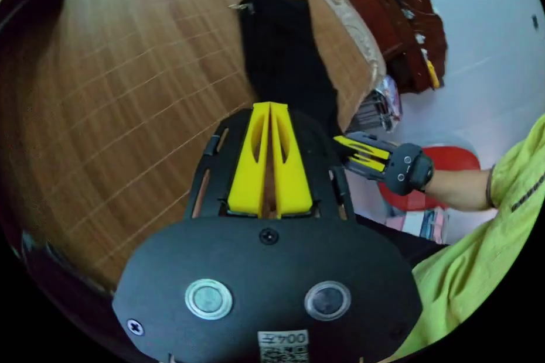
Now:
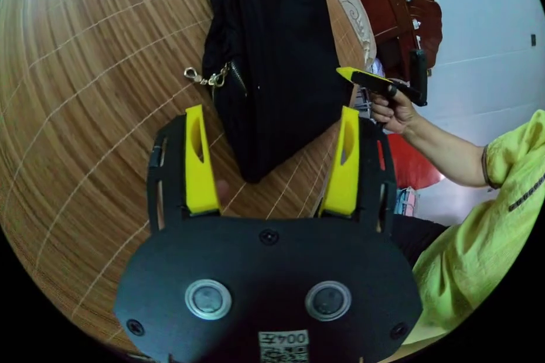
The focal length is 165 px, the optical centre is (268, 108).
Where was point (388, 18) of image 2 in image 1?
[392, 37]
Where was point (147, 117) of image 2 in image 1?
[221, 82]
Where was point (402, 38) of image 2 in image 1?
[408, 53]
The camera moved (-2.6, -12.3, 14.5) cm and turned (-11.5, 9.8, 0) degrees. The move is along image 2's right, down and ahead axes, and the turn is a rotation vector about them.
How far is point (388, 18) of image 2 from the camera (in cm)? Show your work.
Match in image 1: (392, 37)
Lens distortion: too large to triangulate
Depth by eye ≈ 73.8 cm
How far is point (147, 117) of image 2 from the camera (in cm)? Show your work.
Match in image 1: (221, 82)
Lens distortion: too large to triangulate
Depth by eye ≈ 14.2 cm
